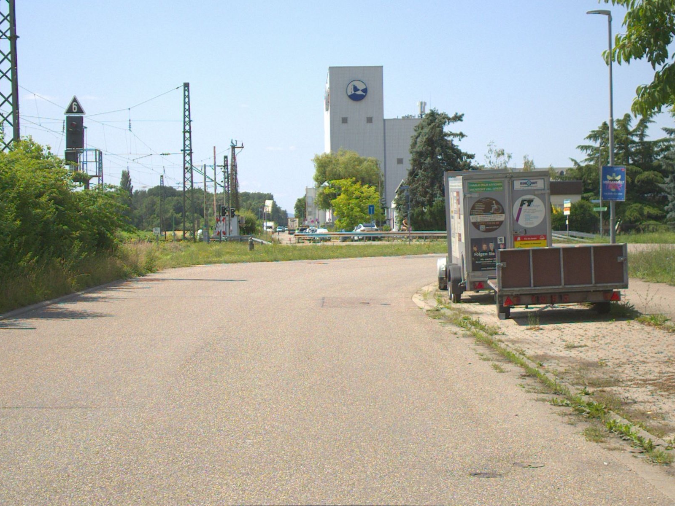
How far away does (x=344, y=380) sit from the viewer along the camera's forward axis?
45.3ft

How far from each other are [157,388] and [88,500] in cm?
511

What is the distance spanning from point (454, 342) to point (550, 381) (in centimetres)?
424

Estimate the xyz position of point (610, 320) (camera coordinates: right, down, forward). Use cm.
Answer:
(395, 97, 2093)

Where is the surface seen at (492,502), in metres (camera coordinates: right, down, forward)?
(0.84, 1.35, 7.87)

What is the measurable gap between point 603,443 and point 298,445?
6.93ft

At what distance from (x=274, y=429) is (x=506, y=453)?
1895 millimetres

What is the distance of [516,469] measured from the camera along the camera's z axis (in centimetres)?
899

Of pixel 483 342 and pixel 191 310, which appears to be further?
pixel 191 310

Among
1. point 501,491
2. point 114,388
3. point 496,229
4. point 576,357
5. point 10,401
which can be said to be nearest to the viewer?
point 501,491

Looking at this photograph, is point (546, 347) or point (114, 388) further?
point (546, 347)

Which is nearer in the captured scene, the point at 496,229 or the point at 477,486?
the point at 477,486

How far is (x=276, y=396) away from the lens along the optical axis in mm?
12524

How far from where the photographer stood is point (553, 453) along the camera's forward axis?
954 cm

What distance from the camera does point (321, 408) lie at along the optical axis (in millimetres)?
11761

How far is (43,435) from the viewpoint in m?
10.2

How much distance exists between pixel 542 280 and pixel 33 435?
12.2 meters

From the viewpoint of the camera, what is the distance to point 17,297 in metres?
23.7

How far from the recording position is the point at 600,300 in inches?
836

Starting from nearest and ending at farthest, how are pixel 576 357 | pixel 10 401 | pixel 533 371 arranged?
pixel 10 401 < pixel 533 371 < pixel 576 357

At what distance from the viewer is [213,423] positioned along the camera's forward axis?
1078 centimetres

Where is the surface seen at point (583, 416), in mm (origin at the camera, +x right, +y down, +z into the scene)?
(1949, 1290, 11468)

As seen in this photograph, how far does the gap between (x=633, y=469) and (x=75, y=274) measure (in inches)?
855
